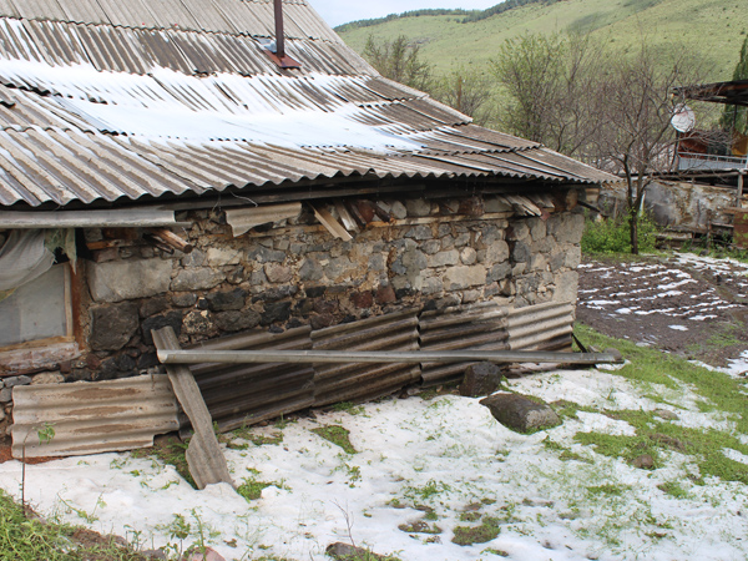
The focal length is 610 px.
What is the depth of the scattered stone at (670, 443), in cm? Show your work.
Endpoints: (649, 434), (687, 450)
True span ≈ 32.2 cm
Span in the image = √((687 − 649)² + (450 − 434)²) = 41 px
Depth = focal length × true span ÷ span in the image = 610 × 32.2 ÷ 41 = 479.1 cm
